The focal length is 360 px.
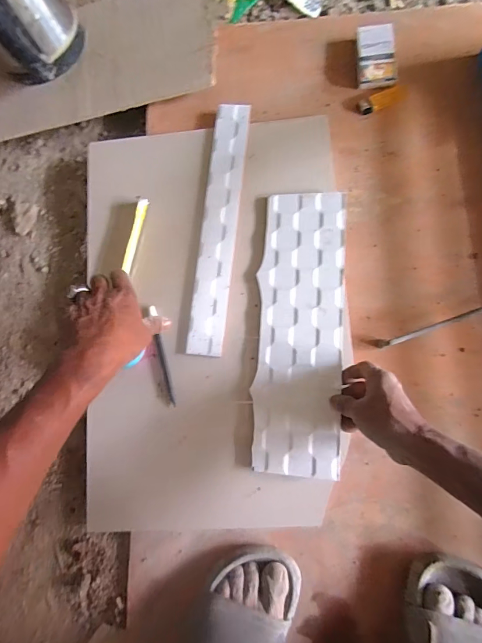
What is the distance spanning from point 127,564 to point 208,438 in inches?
8.08

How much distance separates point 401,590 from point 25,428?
464 millimetres

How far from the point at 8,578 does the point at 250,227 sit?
60.9 centimetres

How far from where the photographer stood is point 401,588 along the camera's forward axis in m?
0.434

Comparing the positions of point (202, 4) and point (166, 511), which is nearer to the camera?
point (166, 511)

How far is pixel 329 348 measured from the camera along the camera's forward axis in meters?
0.484

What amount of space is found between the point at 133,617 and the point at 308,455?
32.0cm

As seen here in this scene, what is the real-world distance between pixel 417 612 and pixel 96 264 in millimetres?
623

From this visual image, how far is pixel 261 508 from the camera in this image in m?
0.479

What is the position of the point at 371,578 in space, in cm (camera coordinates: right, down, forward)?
(16.5, 32.5, 45.1)

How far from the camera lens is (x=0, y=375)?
1.893 ft

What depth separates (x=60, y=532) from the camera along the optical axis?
515 millimetres

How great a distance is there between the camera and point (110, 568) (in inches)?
19.53

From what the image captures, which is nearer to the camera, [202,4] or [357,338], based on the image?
[357,338]

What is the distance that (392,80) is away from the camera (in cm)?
53.2

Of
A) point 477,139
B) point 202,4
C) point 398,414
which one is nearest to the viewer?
point 398,414

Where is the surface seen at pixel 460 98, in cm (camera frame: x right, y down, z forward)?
(33.2, -33.8, 53.9)

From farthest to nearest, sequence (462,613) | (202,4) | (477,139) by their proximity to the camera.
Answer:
1. (202,4)
2. (477,139)
3. (462,613)

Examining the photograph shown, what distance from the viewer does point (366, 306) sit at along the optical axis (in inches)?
20.49

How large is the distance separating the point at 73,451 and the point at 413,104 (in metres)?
0.733

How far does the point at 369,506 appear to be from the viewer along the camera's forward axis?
0.478m

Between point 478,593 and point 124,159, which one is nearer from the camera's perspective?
point 478,593

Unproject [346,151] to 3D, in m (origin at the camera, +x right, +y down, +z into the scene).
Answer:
(0.163, -0.263, 0.551)
